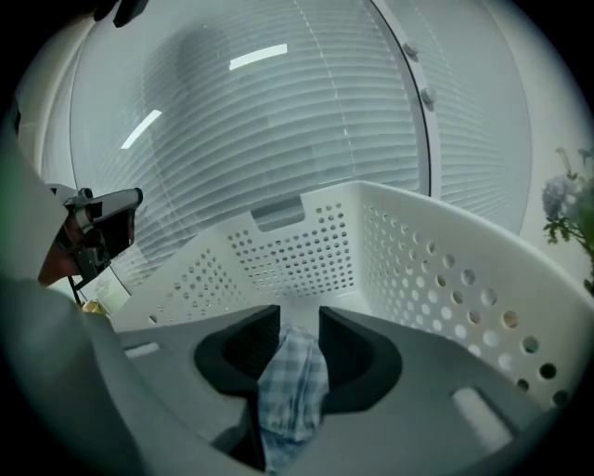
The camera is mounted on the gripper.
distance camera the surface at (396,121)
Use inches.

Estimated at 7.2 inches.

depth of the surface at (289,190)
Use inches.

I'd estimate 9.9 inches.

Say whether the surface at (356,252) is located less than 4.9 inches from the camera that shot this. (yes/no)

No.

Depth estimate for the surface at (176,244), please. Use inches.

About 11.9 inches from the camera.

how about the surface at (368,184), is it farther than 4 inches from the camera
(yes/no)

Yes.

